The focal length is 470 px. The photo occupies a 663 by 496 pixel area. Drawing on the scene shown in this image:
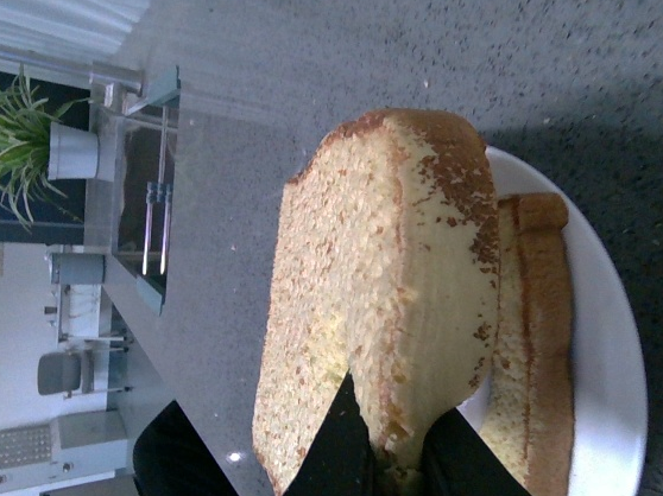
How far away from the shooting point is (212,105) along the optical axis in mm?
591

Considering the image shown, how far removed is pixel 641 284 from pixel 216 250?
0.46 meters

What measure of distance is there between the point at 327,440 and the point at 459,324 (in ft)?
0.09

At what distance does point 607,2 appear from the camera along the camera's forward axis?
173 mm

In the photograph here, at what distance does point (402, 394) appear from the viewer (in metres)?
0.07

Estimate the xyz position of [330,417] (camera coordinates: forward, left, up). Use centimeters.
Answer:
(7.6, 0.0, -2.7)

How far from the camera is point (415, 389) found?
73 mm

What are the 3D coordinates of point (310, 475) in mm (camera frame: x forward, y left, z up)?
(65, 3, -32)

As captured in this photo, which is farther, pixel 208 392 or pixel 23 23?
pixel 23 23

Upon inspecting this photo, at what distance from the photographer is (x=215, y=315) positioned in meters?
0.54

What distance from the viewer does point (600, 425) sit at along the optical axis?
0.15 m

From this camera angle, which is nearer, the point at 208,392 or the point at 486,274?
the point at 486,274

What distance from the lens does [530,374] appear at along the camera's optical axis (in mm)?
154

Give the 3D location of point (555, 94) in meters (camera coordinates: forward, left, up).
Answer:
(0.189, -0.089, 0.061)

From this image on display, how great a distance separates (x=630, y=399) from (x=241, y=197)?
0.40m

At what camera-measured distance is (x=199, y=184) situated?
62.8 cm

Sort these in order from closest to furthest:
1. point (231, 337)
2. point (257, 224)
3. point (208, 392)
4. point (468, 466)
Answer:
1. point (468, 466)
2. point (257, 224)
3. point (231, 337)
4. point (208, 392)

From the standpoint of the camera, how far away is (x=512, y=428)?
0.16 m

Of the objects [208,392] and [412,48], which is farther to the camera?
[208,392]

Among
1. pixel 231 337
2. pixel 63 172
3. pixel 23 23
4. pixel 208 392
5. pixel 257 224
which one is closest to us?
pixel 257 224

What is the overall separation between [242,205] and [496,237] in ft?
1.39

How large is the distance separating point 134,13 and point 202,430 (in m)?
0.89

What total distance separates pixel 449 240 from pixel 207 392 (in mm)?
540
